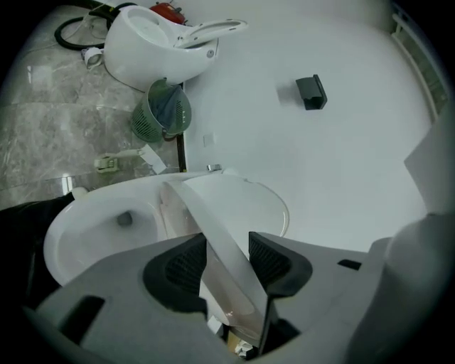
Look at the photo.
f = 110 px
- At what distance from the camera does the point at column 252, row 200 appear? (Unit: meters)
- Looks like 0.353 meters.
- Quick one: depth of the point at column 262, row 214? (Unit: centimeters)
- The point at column 262, row 214 sits about 35.1 centimeters away.
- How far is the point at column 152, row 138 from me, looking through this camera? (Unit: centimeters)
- 62.1 centimeters from the camera.
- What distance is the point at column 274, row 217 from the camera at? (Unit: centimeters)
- Depth: 34.4 centimeters.
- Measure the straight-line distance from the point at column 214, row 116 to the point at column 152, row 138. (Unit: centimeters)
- approx 47.7 centimeters
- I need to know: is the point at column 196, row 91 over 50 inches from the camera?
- no
